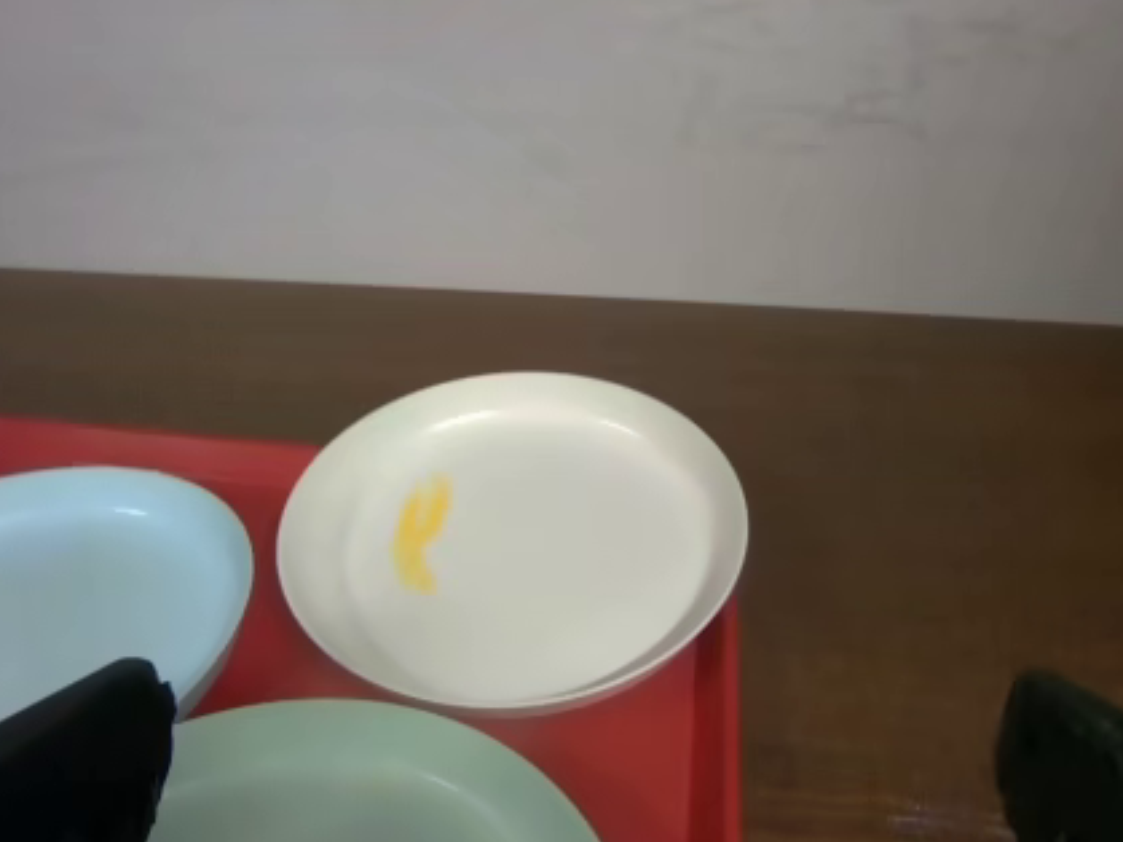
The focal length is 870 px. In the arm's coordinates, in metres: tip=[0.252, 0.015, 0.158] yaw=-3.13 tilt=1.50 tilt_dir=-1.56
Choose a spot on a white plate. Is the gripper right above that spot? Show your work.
White plate: at (513, 607)
Going straight down, the gripper lands: below the picture
Gap right in the picture ≈ -0.025 m
Gap up in the picture ≈ 0.187 m
Picture right, in the arm's axes = (cos(yaw), sin(yaw)) = (cos(-3.13), sin(-3.13)) = (-1.000, -0.012)
Picture up, in the arm's axes = (-sin(yaw), cos(yaw)) = (0.012, -1.000)
Move = gap right × picture right + gap up × picture up = -0.025 × (-1.000, -0.012) + 0.187 × (0.012, -1.000) = (0.027, -0.187) m
Target = tip + move = (0.252, 0.015) + (0.027, -0.187) = (0.279, -0.172) m
Length of the move = √(0.027² + (-0.187)²) = 0.189 m
Lined up (within 0.02 m)? 0.189 ≥ 0.02, so no
